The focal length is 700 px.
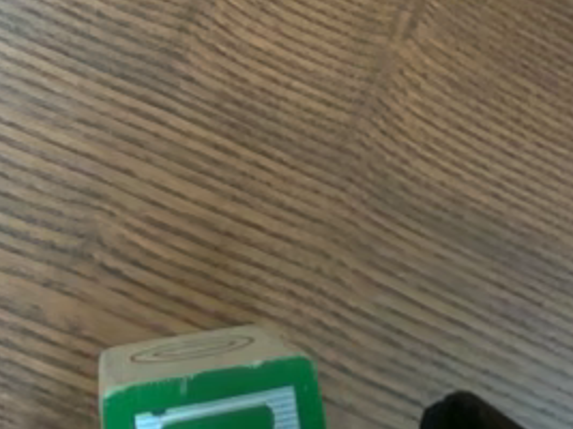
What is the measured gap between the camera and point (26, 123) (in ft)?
0.39

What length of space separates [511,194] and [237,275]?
0.06 metres

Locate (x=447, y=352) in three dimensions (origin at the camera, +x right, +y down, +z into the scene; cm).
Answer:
(3.0, 2.6, 13.8)

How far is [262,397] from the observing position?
3.81 inches

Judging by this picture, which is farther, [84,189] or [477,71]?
[477,71]

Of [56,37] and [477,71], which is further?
[477,71]

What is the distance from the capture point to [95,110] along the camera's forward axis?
122 mm

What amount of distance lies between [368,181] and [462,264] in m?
0.03

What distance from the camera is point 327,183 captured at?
133mm

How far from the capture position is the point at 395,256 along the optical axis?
0.14m

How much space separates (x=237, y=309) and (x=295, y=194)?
0.079ft

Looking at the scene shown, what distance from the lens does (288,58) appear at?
0.432 ft

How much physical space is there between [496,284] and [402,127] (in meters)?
0.04

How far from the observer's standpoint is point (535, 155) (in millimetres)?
144

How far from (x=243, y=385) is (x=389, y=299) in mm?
47

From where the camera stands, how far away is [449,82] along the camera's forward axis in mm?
140

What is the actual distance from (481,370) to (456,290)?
0.63 inches

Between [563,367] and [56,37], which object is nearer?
[56,37]

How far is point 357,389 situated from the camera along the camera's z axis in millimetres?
133

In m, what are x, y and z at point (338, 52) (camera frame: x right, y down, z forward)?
(0.010, -0.031, 0.134)

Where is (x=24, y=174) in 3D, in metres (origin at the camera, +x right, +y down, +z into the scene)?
(-0.046, -0.007, 0.119)
